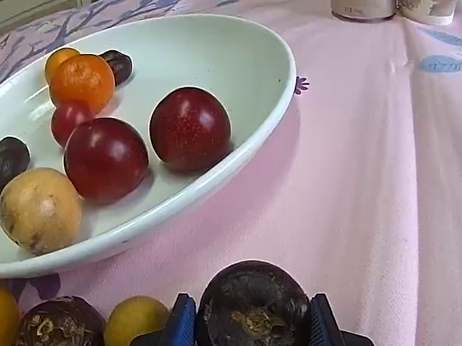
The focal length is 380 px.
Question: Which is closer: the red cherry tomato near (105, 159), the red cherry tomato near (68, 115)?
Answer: It's the red cherry tomato near (105, 159).

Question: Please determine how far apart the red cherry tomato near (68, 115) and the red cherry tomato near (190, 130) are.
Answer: Just about 0.093m.

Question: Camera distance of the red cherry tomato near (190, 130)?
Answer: Roughly 0.159m from the viewpoint.

